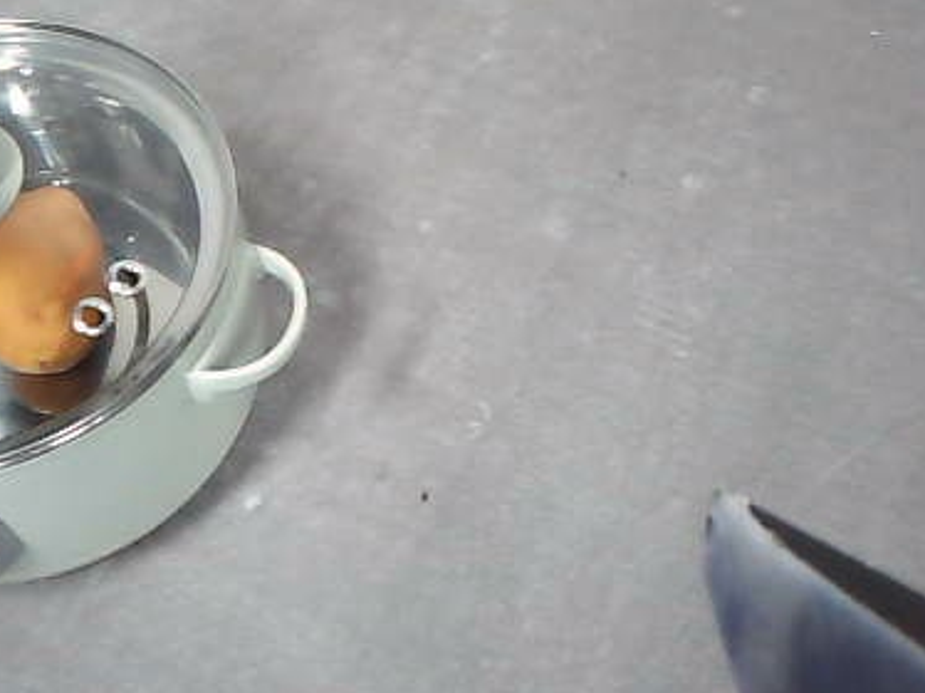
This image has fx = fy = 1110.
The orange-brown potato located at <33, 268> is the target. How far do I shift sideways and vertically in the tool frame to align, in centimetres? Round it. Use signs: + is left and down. (14, 10)
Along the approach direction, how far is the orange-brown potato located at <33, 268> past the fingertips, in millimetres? 363
